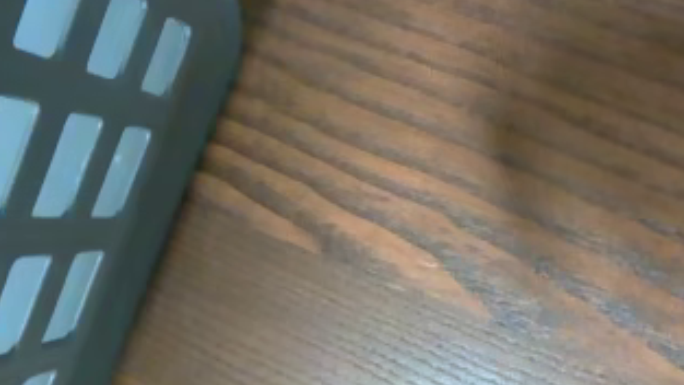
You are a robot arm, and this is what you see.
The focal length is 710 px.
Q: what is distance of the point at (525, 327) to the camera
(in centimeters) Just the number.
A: 20.5
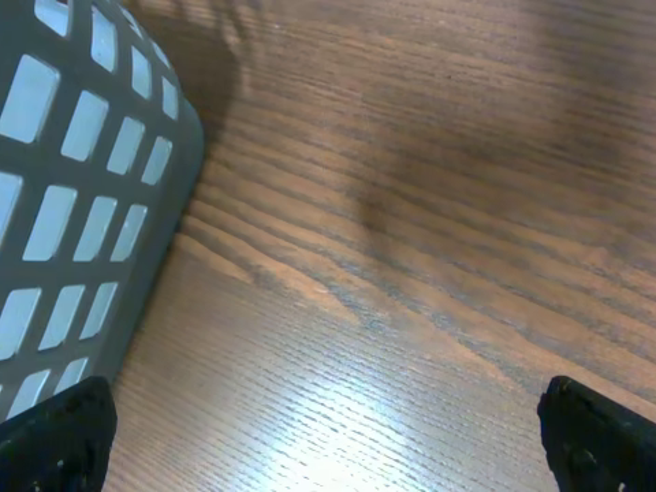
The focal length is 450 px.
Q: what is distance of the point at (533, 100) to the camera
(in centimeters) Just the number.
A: 20.4
